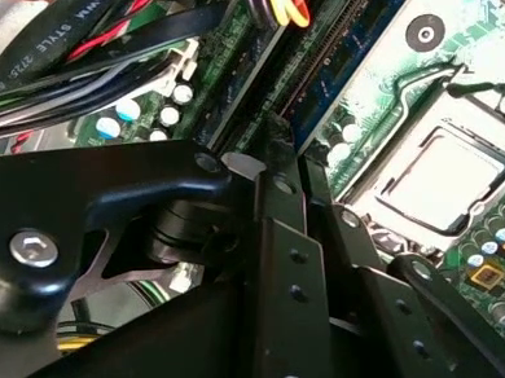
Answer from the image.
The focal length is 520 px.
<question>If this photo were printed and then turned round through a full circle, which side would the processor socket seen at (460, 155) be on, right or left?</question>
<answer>right</answer>
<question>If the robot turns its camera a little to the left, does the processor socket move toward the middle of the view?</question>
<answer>no</answer>
